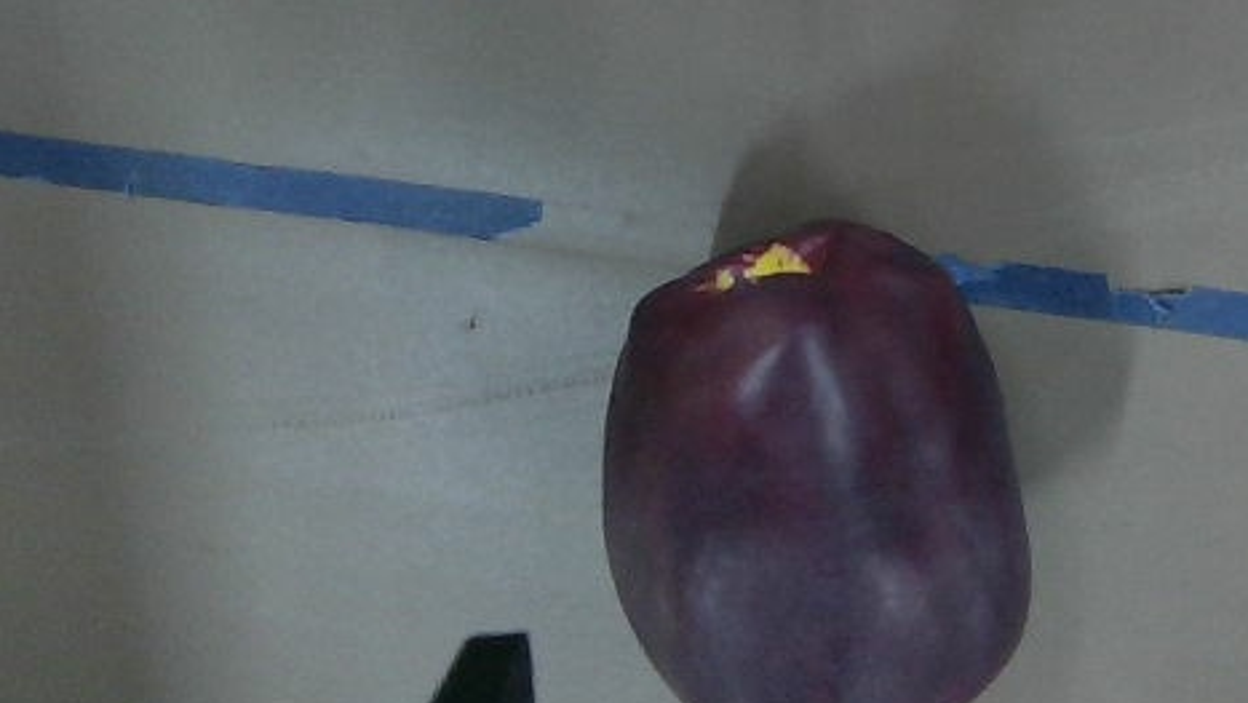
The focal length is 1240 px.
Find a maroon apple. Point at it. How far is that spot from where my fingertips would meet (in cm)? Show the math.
Where the fingertips would meet: at (904, 653), depth ≈ 16.0 cm
Maroon apple: at (816, 527), depth ≈ 19.4 cm
Ahead = object depth − fingertip depth = 19.4 − 16.0 = 3.4 cm
Right of the fingertips ≈ -1.1 cm
Down from the fingertips ≈ -0.8 cm
Total distance = √(ahead² + right² + down²) = √(3.4² + (-1.1)² + (-0.8)²) = 3.7 cm
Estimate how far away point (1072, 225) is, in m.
0.233
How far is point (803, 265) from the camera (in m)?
0.199
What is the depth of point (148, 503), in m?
0.276
